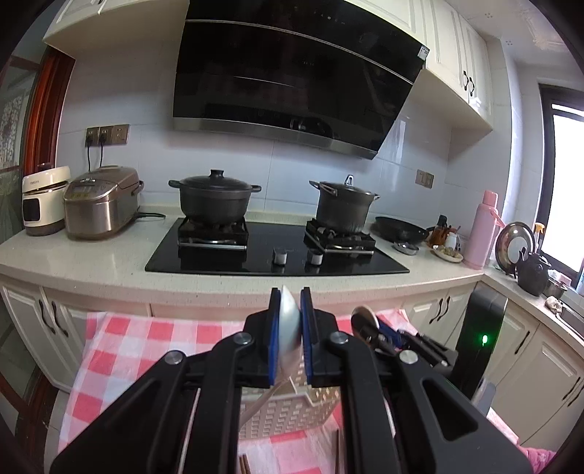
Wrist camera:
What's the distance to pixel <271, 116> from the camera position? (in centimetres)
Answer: approx. 77.1 cm
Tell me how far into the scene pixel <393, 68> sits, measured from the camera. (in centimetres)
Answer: approx. 63.0 cm
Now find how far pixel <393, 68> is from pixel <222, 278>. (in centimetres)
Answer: approx. 96.1 cm
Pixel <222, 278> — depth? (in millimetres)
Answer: approx. 500 mm
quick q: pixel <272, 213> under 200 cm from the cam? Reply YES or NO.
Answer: YES
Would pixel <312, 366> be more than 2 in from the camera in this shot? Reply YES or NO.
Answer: YES
